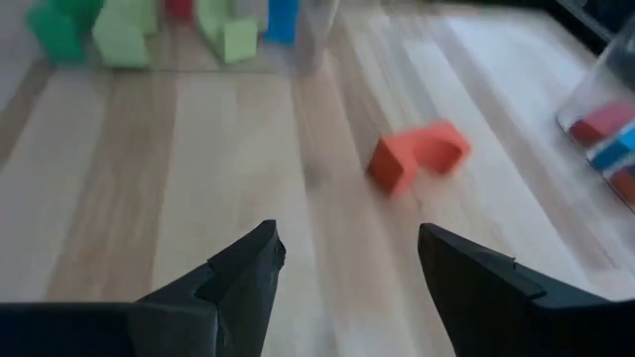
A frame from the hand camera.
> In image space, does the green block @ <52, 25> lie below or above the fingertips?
Above.
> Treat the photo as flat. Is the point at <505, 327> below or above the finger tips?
Below.
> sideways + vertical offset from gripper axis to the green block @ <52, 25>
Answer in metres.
Left 0.206m / up 0.079m.
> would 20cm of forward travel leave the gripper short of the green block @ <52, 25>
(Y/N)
N.
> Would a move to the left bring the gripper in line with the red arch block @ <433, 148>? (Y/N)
N.
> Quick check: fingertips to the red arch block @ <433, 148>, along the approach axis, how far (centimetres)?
12.8cm.
